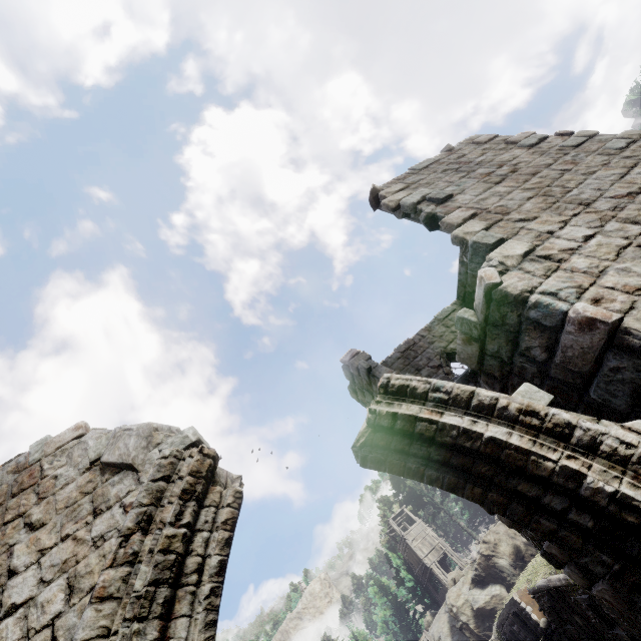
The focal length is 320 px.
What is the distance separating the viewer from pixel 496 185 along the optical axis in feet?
20.2

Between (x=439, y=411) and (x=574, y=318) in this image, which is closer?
(x=439, y=411)

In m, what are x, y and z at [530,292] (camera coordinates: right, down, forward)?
(2.46, -0.32, 3.76)

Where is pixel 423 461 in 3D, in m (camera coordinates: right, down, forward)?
(0.91, 1.25, 2.84)

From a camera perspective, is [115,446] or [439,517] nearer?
[115,446]

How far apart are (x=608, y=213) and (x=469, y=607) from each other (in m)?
33.3

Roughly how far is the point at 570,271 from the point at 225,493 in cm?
457

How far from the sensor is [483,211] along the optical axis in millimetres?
5508

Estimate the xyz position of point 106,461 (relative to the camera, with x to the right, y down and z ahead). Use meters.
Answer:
(-2.18, 1.43, 3.26)

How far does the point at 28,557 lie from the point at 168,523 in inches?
55.1

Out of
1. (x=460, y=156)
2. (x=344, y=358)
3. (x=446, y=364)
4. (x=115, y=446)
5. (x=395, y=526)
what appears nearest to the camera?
(x=115, y=446)

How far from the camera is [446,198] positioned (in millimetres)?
6148

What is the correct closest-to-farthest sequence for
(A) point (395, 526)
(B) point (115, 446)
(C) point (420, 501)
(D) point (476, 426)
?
(D) point (476, 426)
(B) point (115, 446)
(A) point (395, 526)
(C) point (420, 501)

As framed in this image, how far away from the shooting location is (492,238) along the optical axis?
462 cm

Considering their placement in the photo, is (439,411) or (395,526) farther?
(395,526)

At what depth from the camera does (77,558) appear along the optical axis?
2.66 meters

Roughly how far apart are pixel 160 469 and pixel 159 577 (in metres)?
0.80

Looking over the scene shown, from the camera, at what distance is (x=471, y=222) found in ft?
17.1

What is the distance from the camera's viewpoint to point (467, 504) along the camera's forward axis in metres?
46.0

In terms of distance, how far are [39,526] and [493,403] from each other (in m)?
4.21

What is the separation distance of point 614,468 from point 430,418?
1206 millimetres

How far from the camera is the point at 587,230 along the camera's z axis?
4414 millimetres

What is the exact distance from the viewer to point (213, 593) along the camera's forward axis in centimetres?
249
